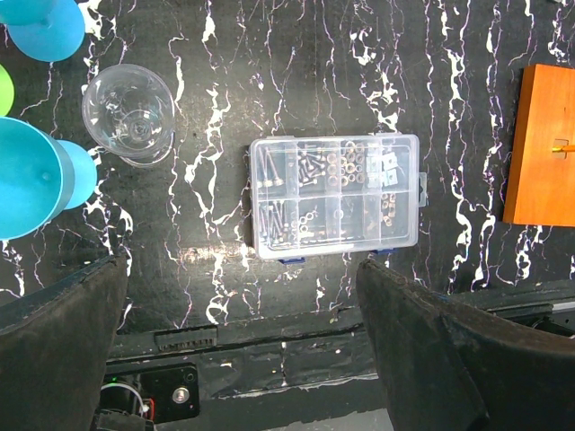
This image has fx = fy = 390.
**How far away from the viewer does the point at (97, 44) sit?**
39.2 centimetres

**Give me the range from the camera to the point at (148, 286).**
43.9 centimetres

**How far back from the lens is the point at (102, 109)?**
34.3 centimetres

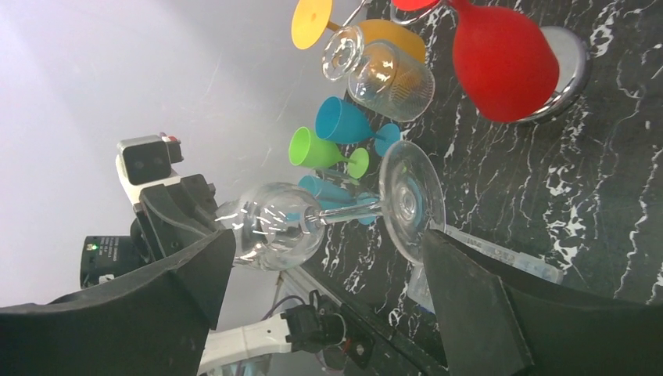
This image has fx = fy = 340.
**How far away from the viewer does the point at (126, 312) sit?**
7.1 centimetres

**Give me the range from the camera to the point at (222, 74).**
79.3 centimetres

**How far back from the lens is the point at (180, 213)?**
30.2 centimetres

